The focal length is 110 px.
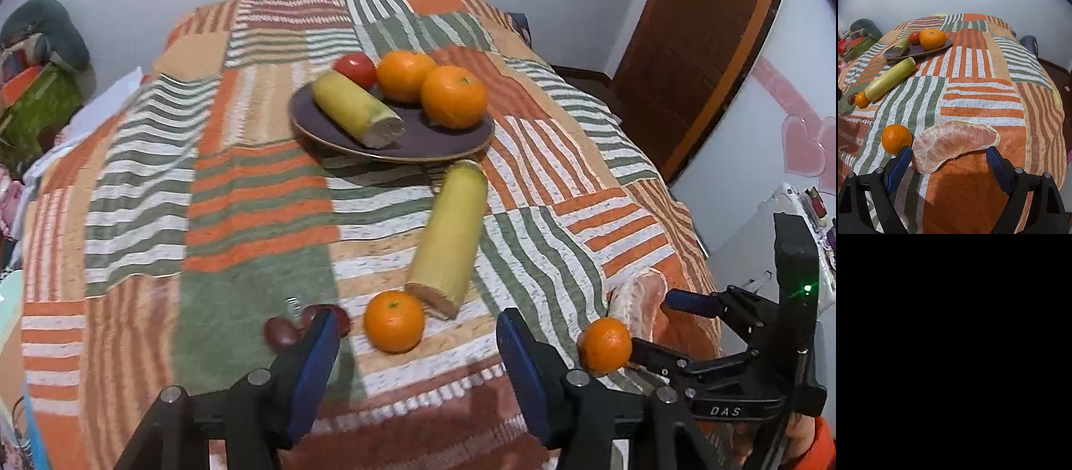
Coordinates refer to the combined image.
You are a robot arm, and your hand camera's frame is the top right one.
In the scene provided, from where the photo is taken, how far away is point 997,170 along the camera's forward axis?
0.269ft

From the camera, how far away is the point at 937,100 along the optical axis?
0.524ft

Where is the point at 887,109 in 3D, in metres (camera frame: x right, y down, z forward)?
(-0.106, -0.013, 0.152)

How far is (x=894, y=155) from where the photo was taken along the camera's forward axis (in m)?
0.111

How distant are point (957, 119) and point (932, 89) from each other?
69mm

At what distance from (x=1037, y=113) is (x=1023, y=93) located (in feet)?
0.131

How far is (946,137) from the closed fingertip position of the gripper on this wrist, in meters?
0.024

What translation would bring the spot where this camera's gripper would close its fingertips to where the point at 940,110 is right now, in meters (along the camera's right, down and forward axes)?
(-0.013, -0.048, 0.022)

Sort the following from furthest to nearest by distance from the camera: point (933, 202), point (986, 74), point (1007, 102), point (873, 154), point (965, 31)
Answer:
point (965, 31)
point (986, 74)
point (1007, 102)
point (873, 154)
point (933, 202)

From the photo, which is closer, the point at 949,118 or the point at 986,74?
the point at 949,118

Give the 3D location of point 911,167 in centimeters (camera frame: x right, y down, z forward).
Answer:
(-4.7, 5.6, 10.6)

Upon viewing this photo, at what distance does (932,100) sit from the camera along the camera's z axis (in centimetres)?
16.0

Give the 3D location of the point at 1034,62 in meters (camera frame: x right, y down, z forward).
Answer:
(0.218, -0.151, 0.220)

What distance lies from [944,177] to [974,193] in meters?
0.035

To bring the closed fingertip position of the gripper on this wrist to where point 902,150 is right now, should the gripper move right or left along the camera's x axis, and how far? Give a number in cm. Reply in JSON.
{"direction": "left", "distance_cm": 4.4}

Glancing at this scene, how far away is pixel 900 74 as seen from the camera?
177 millimetres

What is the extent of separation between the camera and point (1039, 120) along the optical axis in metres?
0.131

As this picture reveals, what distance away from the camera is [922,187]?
0.093m

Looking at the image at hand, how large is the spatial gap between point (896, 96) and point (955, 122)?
11.5 cm

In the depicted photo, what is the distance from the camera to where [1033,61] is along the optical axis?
0.220 meters

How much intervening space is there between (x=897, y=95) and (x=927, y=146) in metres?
0.112

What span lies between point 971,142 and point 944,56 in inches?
7.47

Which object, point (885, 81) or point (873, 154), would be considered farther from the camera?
point (885, 81)

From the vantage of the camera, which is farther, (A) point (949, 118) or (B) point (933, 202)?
(A) point (949, 118)

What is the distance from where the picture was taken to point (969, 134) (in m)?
0.116

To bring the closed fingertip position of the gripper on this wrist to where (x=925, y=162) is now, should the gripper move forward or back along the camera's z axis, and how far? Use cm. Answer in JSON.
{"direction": "back", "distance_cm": 2.3}

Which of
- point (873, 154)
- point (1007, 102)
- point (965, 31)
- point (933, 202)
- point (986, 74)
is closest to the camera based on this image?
point (933, 202)
